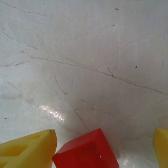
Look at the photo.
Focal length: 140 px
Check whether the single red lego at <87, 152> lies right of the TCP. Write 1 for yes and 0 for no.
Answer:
0
